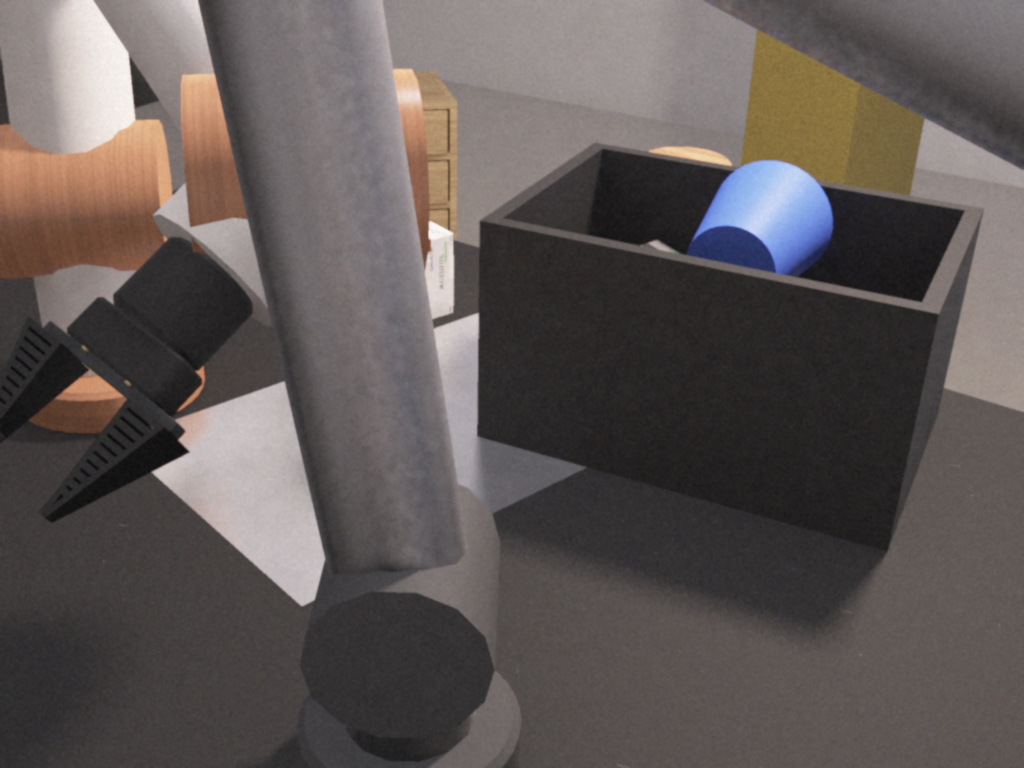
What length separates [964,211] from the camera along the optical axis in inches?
33.39

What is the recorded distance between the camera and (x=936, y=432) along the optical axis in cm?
91.1

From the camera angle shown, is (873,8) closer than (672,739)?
Yes

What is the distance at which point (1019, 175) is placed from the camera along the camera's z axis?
4161mm

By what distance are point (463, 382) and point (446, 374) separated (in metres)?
0.019

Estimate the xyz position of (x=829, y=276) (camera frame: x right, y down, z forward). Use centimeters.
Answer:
(24.2, -8.2, 91.3)

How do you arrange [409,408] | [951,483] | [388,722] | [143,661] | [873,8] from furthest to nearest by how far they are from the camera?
[951,483] → [143,661] → [388,722] → [409,408] → [873,8]

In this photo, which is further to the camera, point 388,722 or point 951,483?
point 951,483

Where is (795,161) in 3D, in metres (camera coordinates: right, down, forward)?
(0.638, -0.501, 2.700)

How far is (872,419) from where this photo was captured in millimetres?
741

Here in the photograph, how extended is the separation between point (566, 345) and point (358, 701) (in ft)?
1.153

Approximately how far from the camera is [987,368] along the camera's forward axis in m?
2.966

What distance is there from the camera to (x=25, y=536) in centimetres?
76.8

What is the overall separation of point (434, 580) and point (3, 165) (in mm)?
484

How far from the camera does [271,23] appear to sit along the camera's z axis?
1.315 ft

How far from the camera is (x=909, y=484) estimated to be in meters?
0.818

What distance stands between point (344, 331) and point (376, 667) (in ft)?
0.510
